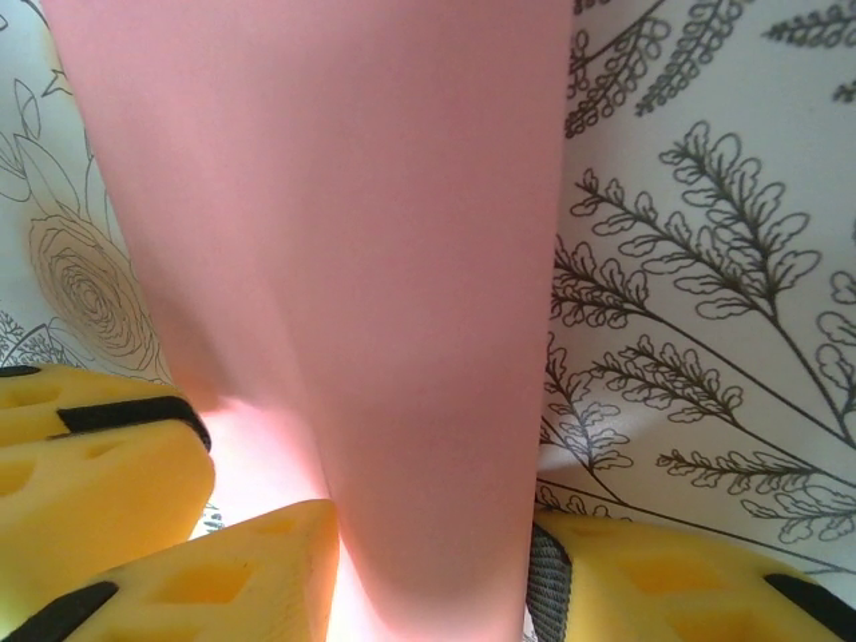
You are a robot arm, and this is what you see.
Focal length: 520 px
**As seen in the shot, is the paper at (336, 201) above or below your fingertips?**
above

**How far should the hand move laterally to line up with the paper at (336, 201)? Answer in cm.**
left: 1.4 cm

